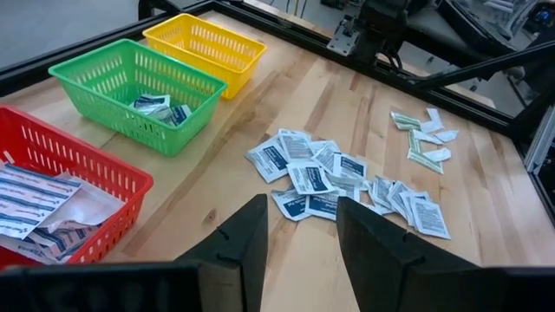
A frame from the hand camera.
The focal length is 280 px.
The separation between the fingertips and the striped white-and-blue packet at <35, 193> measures 23.2 centimeters.
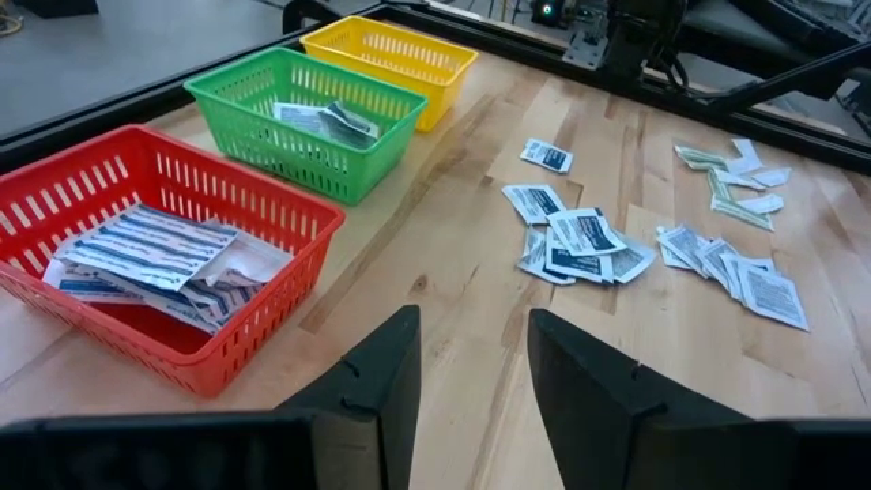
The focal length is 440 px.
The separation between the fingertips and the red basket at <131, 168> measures 26.1 centimeters.
